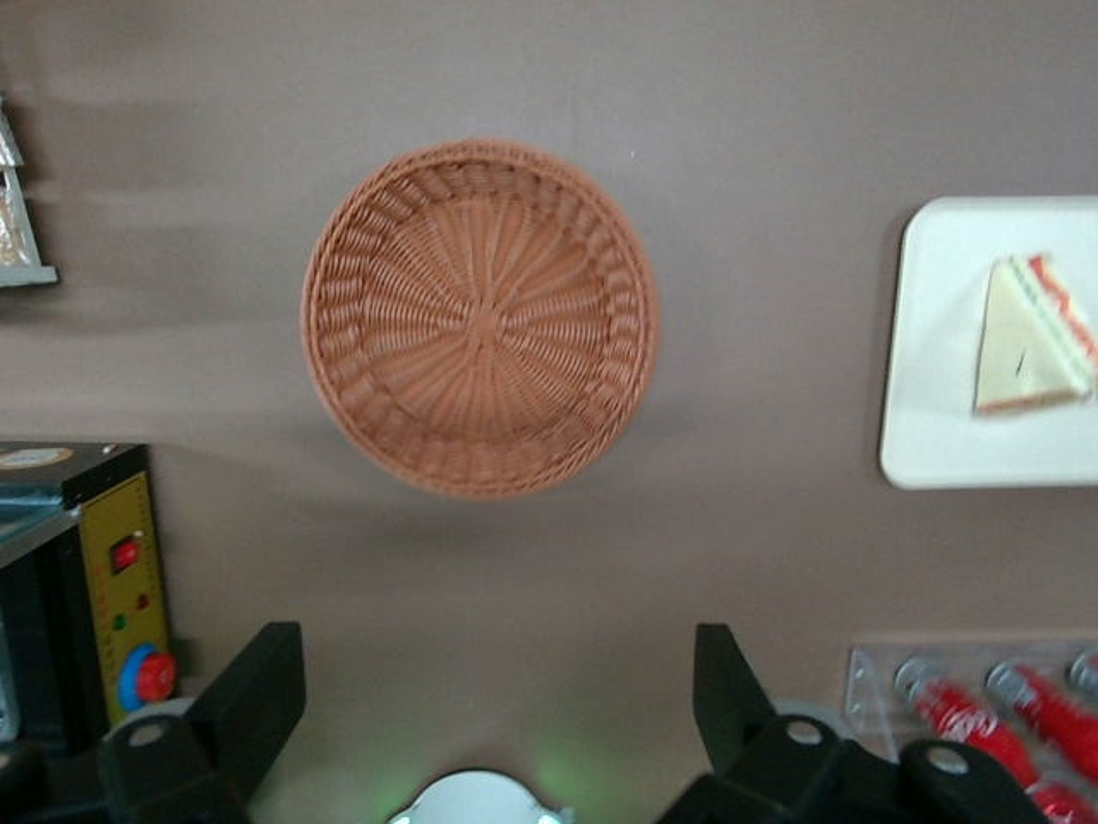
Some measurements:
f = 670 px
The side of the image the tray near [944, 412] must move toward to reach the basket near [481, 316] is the left.
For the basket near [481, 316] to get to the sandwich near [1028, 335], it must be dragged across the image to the right.
